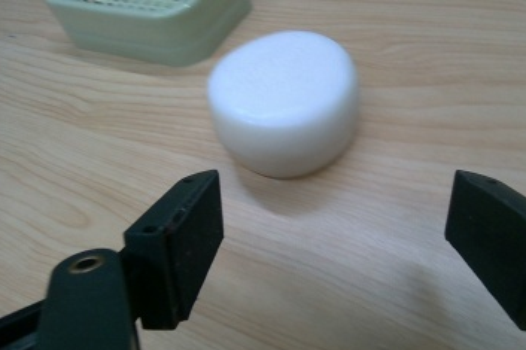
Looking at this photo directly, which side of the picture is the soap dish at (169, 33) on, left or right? left
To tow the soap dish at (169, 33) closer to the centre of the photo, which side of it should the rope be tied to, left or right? right
